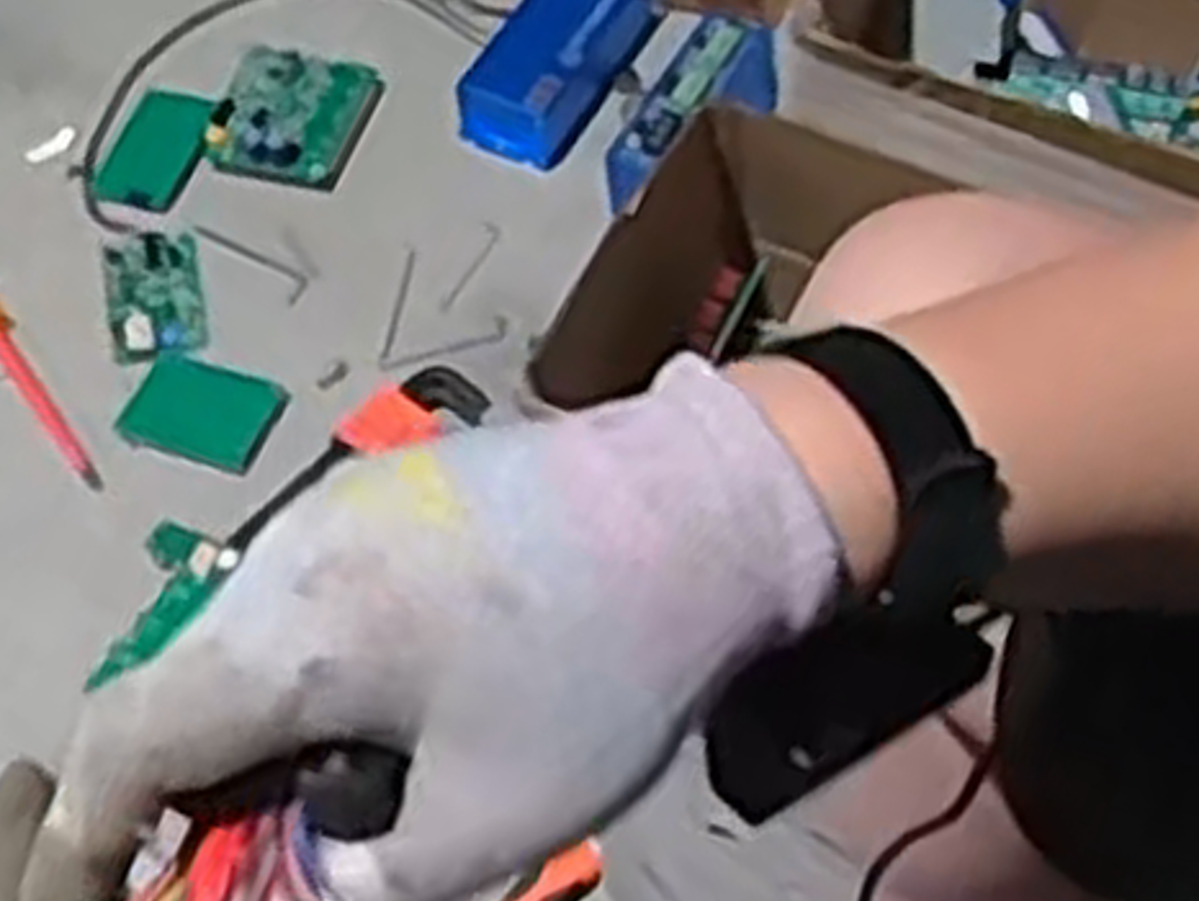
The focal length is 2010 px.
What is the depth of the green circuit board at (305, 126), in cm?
144.6
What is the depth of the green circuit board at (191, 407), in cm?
130.6
